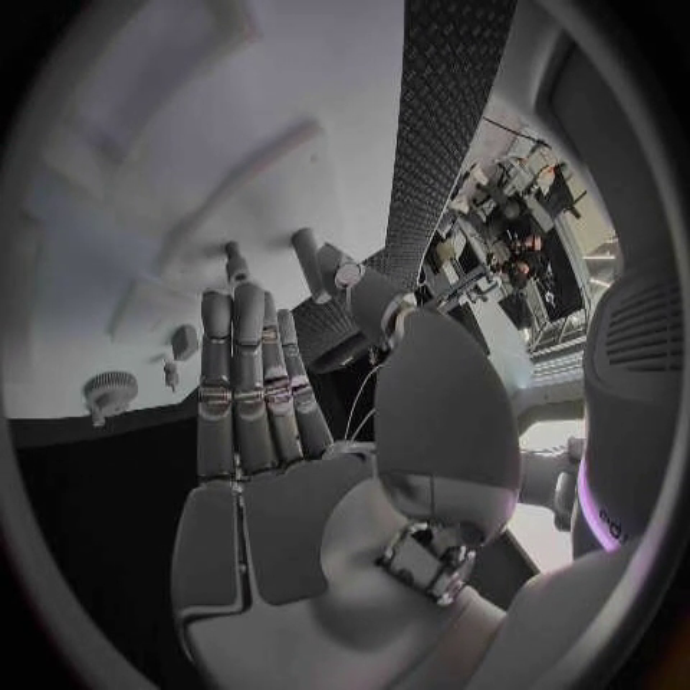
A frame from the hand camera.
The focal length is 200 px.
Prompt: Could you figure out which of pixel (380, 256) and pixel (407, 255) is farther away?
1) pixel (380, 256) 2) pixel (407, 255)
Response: 2)

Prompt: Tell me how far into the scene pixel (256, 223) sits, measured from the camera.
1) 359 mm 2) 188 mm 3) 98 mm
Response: 3)

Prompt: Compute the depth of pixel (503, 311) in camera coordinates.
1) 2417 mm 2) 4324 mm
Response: 1)

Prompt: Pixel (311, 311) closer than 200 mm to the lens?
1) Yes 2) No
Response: 2)

